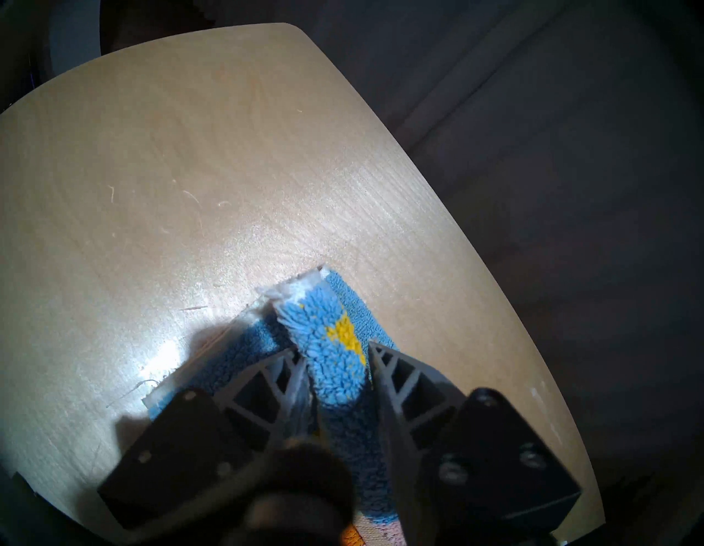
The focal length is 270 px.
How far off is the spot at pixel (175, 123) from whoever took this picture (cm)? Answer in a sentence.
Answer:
That's 16.9 centimetres.
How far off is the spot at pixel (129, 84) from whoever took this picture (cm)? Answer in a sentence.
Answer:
That's 15.9 centimetres.
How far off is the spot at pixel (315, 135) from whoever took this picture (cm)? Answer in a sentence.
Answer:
That's 22.5 centimetres.
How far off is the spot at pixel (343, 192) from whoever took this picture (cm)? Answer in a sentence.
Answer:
That's 22.0 centimetres.
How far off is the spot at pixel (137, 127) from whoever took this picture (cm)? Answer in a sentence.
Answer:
That's 15.5 centimetres.
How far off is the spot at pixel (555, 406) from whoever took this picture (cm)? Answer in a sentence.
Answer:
That's 27.7 centimetres.
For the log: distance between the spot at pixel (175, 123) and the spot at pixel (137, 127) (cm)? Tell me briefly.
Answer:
approx 2.6 centimetres
